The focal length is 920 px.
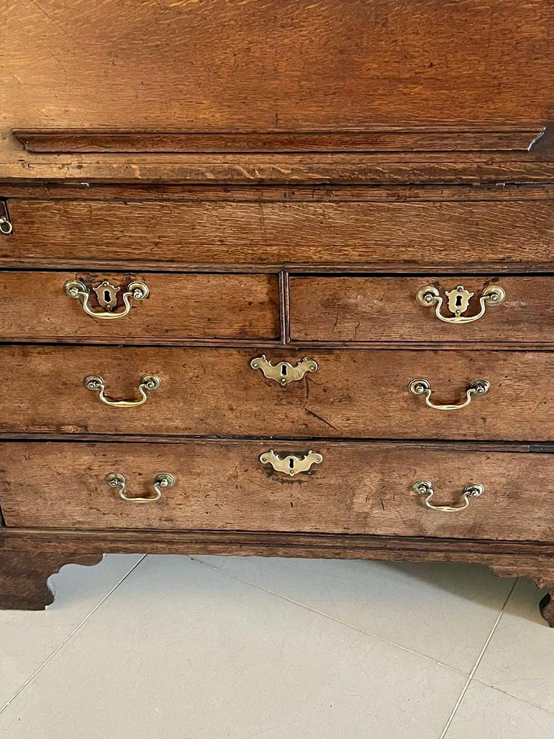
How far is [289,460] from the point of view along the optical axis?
5.02 feet

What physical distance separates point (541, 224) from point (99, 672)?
1.05 meters

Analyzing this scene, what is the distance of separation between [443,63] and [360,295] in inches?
13.3

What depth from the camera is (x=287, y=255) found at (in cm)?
132

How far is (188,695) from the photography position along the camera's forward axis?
61.4 inches

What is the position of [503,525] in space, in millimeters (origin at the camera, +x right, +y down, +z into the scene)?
(385, 266, 1572)

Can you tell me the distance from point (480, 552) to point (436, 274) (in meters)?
0.54

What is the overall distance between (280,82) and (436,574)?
993mm

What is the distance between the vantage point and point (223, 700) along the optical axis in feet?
5.08

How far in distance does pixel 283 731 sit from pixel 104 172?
3.01 feet

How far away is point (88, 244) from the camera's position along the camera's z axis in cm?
134

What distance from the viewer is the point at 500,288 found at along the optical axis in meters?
1.33

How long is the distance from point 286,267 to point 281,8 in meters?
0.36

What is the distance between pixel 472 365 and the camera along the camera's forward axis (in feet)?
4.64

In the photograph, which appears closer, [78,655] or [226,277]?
[226,277]

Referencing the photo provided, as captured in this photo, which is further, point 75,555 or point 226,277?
point 75,555

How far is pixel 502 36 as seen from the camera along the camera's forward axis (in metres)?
1.26

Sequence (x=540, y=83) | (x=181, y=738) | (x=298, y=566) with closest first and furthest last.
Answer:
(x=540, y=83) < (x=181, y=738) < (x=298, y=566)

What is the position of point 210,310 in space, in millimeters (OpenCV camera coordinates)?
(-101, -89, 1386)

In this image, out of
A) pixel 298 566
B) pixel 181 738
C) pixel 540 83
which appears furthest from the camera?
pixel 298 566

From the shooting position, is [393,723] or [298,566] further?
[298,566]

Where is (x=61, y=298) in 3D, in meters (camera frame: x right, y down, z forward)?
(-0.33, -0.11, 1.39)

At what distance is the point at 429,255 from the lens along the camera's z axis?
4.30 ft
